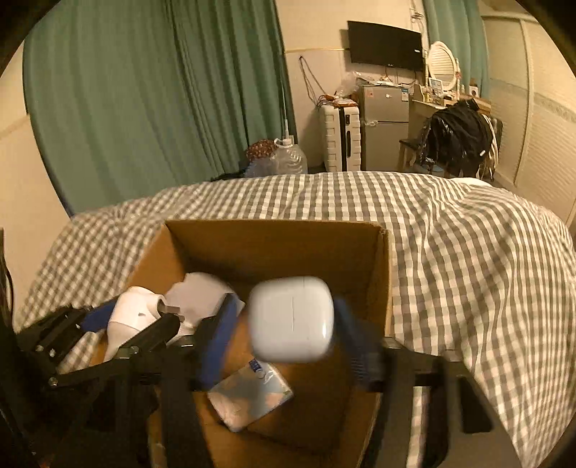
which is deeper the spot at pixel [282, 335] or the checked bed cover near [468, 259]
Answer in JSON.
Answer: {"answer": "checked bed cover near [468, 259]"}
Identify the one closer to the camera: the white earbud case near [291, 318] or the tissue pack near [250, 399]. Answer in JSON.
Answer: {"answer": "white earbud case"}
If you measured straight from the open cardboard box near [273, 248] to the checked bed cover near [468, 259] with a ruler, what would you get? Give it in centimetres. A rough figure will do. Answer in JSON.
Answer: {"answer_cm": 22}
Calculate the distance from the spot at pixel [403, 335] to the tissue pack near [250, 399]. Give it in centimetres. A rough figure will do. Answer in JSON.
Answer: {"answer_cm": 16}
